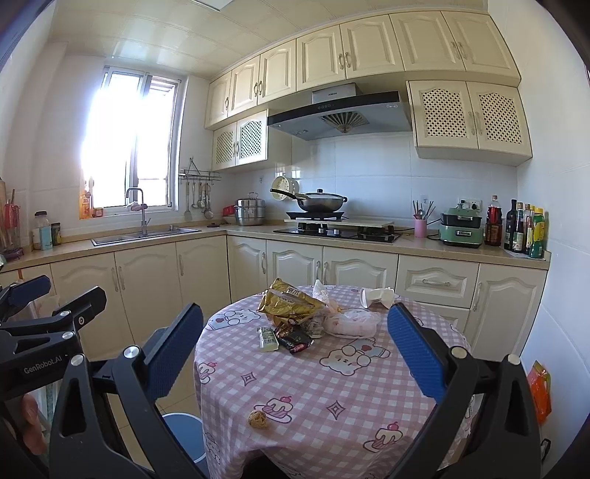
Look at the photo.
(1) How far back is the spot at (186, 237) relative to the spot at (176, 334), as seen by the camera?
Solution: approx. 1.31 metres
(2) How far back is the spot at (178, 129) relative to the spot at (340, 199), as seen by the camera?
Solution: approx. 0.30 metres
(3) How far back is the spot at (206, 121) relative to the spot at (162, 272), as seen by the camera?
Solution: approx. 0.70 metres
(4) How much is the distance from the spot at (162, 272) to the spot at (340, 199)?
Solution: approx. 1.25 metres
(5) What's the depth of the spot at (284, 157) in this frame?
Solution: approx. 1.86 metres
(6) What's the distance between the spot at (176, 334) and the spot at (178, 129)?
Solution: approx. 2.27 metres
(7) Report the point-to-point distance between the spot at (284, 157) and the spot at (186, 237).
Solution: approx. 1.05 metres
